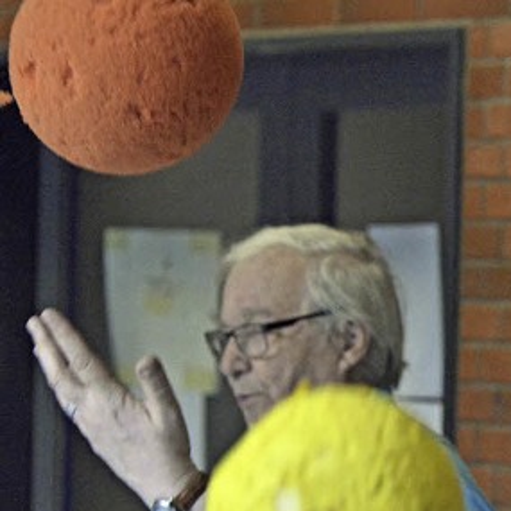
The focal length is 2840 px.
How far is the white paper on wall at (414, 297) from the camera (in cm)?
401.9
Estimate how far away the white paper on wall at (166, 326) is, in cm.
457.0
